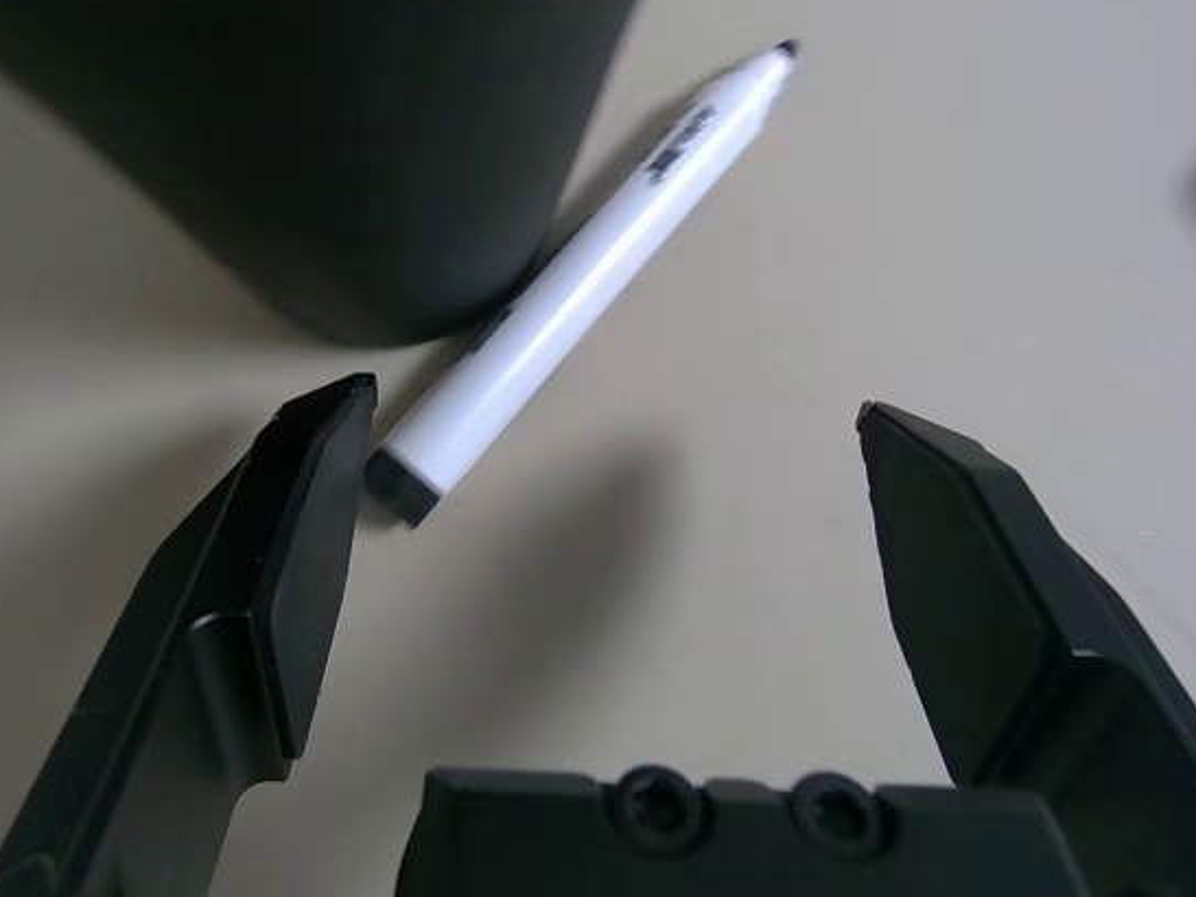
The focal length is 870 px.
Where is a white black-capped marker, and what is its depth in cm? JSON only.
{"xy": [576, 285], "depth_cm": 15.7}
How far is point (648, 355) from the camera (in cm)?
16.4
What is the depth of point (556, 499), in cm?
15.9
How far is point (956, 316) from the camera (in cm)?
16.8
